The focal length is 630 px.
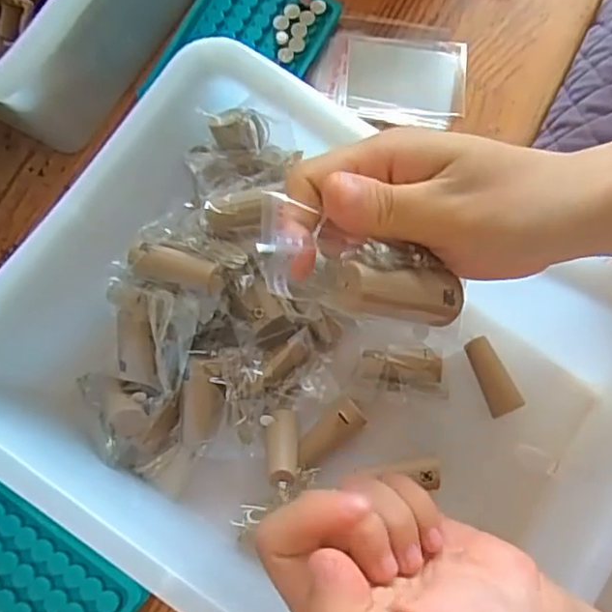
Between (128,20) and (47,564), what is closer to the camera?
(47,564)

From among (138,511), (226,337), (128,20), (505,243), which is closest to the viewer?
(505,243)

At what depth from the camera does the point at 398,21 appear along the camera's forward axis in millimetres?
476

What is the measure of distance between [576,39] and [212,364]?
351 mm

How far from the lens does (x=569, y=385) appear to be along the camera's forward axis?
0.386 meters

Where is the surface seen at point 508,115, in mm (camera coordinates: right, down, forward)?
(143, -133, 446)

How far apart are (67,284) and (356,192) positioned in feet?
0.689

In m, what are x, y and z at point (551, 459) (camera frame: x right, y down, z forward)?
(0.151, 0.095, 0.372)

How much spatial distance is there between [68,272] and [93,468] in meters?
0.107

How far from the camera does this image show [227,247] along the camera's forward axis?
1.147ft

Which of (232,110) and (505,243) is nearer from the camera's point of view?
(505,243)

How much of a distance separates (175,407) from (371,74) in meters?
0.270

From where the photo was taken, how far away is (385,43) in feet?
1.542

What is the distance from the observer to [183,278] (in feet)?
1.137

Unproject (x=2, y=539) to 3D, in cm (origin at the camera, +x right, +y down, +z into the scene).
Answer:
(-16.3, 12.7, 35.0)

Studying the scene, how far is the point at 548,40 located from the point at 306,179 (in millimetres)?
330

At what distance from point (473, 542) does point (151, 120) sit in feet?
0.887

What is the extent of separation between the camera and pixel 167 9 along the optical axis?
1.573ft

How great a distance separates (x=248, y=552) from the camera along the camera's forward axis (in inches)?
14.39

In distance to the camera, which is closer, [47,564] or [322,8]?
[47,564]

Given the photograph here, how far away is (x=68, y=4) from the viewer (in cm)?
37.0

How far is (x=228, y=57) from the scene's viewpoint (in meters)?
0.364

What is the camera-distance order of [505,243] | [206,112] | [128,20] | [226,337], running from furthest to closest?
[128,20]
[226,337]
[206,112]
[505,243]
